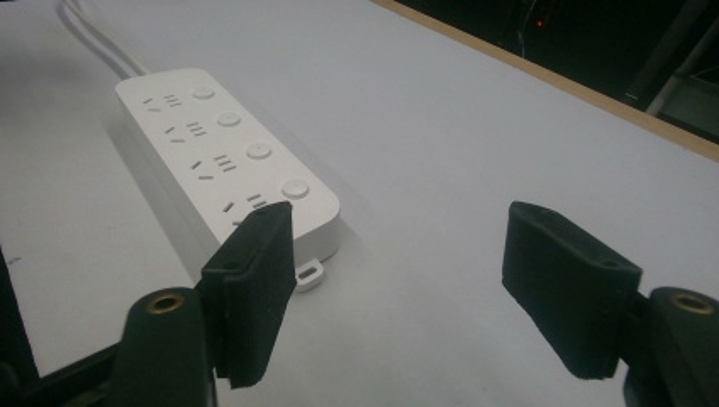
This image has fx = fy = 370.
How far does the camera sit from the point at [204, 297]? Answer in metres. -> 0.069 m.
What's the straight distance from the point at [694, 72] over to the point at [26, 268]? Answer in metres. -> 1.888 m.
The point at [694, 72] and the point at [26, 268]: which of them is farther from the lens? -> The point at [694, 72].
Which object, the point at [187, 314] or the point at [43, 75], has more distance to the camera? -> The point at [43, 75].
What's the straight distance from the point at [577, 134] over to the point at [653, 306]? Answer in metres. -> 0.350 m.
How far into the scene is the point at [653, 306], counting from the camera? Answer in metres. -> 0.063 m.
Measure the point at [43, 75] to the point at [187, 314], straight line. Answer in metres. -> 0.382 m.
